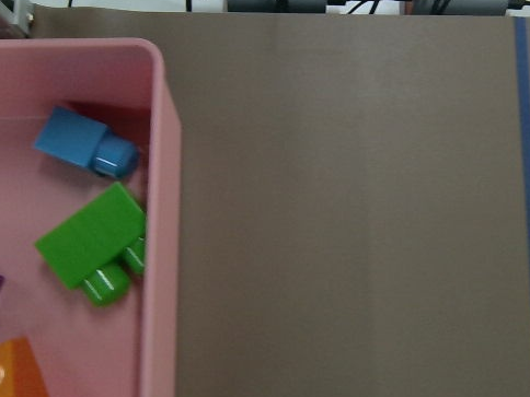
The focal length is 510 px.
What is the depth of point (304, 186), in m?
0.366
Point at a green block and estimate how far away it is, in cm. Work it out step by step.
Location: (85, 249)
Edges: (77, 212), (129, 283)
Size in pixels = √((129 - 77)² + (283 - 212)²) = 88 px
Actual size ≈ 5.7 cm
Distance = focal length × actual size / size in pixels = 510 × 5.7 / 88 = 33.0 cm
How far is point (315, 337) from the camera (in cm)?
34.7
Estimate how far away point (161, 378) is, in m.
0.276
